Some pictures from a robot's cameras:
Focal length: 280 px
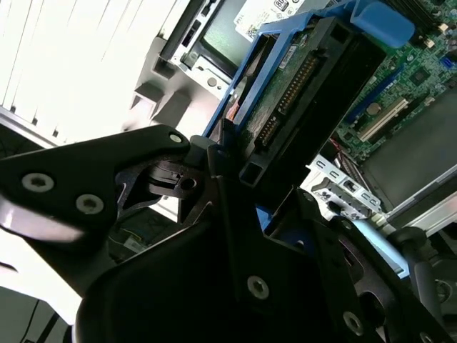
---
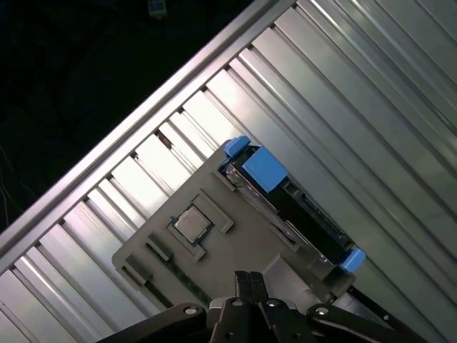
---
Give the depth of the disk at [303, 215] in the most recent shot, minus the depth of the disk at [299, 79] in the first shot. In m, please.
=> 0.080m
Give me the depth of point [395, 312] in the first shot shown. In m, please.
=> 0.091m
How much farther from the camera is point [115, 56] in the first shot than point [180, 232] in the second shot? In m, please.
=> 0.119m
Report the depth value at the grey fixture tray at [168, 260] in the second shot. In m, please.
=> 0.320m
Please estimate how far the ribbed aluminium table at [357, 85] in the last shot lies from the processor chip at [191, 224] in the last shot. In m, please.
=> 0.271m
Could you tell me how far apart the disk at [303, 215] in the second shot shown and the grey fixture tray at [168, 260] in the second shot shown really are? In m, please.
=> 0.187m
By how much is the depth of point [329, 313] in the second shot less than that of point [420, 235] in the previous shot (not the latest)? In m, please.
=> 0.478m
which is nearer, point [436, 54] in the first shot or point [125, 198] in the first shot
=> point [125, 198] in the first shot
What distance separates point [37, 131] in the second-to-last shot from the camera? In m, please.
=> 0.522m
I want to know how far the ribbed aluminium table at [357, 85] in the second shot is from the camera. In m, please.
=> 0.359m
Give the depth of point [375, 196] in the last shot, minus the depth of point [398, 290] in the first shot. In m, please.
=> 0.257m
